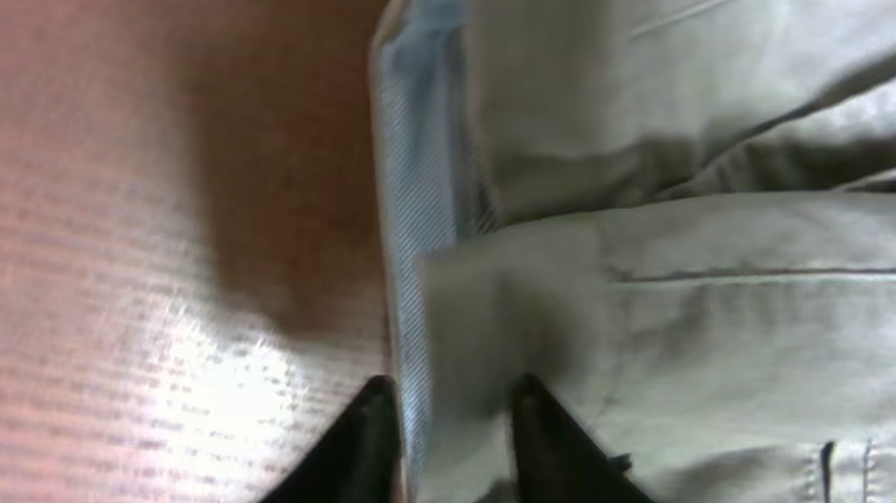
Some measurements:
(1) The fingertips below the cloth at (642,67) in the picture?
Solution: yes
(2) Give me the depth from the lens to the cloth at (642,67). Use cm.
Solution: 11.0 cm
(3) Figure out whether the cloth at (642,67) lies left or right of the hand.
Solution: right
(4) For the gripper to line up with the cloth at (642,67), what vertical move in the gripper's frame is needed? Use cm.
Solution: up: 5.2 cm
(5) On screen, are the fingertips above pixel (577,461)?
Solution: yes
